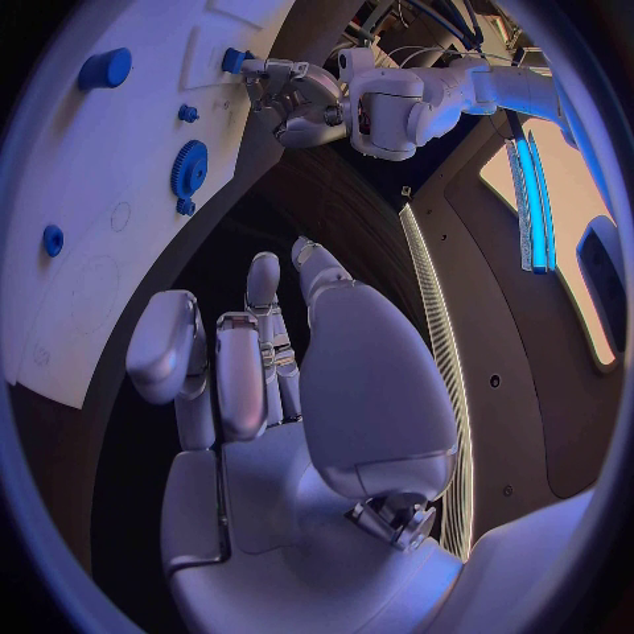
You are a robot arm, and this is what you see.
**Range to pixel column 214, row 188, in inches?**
Looks like 9.6 inches.

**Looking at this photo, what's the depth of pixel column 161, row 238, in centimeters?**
It's roughly 16.7 centimeters from the lens.

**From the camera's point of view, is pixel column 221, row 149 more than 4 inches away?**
yes

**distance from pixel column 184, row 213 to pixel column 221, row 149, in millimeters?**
About 101 millimeters apart.

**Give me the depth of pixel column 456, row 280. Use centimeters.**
Approximately 104.3 centimeters.

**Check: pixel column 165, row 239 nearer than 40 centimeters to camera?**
yes

